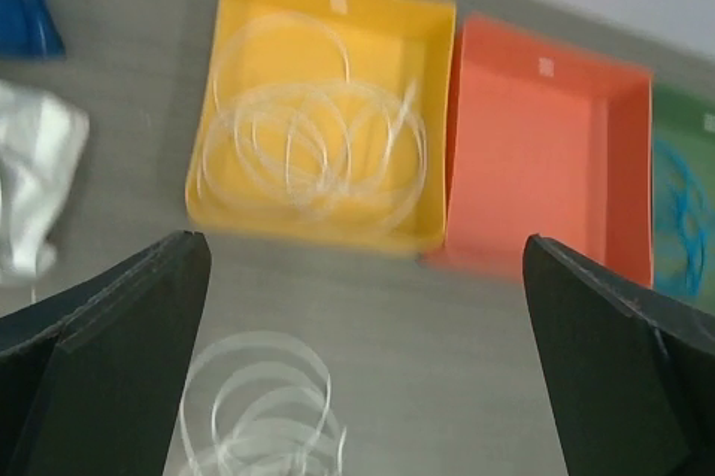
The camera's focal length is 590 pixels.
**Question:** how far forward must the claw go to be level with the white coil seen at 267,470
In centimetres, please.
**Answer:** 2.1 centimetres

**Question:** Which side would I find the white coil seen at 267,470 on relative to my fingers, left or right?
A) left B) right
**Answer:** A

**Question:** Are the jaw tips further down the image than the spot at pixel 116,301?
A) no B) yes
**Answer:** A

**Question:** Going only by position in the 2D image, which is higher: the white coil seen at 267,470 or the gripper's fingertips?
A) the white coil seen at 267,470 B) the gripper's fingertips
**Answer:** B

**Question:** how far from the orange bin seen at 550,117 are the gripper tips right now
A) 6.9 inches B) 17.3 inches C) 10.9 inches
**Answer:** B

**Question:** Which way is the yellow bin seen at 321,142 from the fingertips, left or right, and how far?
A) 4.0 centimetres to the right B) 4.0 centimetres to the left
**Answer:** B

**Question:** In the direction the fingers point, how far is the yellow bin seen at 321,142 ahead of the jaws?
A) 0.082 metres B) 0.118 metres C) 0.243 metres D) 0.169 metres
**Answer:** C

